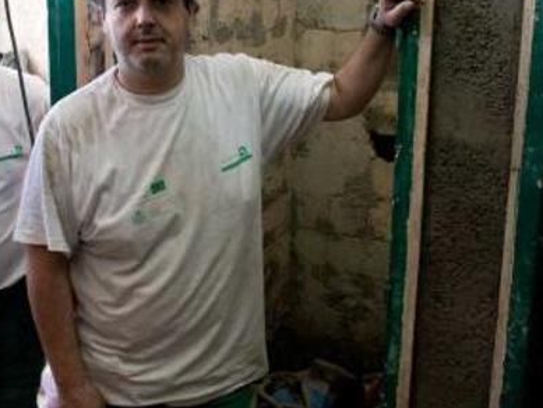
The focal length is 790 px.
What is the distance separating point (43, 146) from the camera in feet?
5.03

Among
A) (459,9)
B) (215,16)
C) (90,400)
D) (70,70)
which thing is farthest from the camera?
(215,16)

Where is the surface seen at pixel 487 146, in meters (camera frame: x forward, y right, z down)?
(1.40, 0.39, -0.10)

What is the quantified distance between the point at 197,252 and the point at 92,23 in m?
0.75

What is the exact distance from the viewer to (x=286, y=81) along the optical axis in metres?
1.67

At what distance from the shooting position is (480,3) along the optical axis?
134cm

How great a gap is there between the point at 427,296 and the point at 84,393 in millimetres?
710

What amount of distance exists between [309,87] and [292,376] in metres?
1.68

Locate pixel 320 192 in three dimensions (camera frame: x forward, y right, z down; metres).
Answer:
(3.45, 0.22, -0.05)

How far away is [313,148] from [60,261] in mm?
1962

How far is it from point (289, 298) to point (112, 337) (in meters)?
2.05

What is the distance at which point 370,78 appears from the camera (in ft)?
5.05

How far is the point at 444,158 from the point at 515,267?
0.76 ft

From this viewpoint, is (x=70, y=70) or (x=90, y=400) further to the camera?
(x=70, y=70)

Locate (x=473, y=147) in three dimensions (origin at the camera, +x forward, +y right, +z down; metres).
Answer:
(1.42, 0.37, -0.10)

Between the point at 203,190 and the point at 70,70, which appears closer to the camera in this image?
the point at 203,190

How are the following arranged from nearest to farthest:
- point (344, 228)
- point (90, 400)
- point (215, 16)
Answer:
point (90, 400), point (215, 16), point (344, 228)

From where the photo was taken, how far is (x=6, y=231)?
1.97 meters

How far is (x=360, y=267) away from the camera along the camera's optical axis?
346cm

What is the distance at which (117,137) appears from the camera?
1551 millimetres

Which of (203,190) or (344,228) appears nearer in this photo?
(203,190)

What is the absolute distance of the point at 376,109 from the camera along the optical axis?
3245 millimetres

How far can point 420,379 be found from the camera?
1575mm
